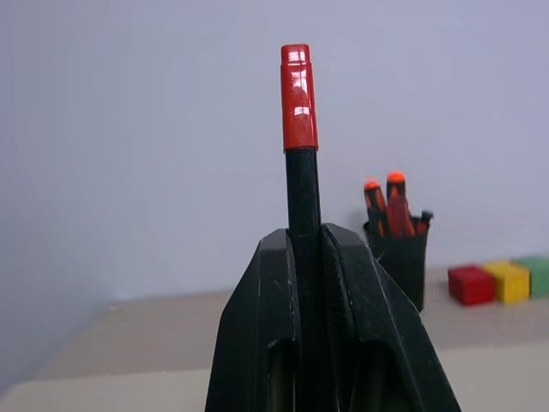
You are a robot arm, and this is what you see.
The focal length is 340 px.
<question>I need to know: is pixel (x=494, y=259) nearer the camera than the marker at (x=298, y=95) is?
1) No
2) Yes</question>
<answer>1</answer>
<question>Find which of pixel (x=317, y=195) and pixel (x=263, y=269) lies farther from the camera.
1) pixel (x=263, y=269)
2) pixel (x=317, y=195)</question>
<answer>2</answer>
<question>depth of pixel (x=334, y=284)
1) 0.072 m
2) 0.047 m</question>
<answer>1</answer>
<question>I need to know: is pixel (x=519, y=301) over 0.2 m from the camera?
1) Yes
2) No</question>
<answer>1</answer>
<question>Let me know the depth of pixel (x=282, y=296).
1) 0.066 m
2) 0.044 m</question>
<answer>1</answer>
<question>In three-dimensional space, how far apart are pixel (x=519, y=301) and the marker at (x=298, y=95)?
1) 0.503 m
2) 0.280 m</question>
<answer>1</answer>
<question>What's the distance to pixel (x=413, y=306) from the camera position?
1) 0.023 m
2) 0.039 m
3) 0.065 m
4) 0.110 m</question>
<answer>3</answer>
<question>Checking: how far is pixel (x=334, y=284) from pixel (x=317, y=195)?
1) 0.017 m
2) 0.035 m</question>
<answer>2</answer>
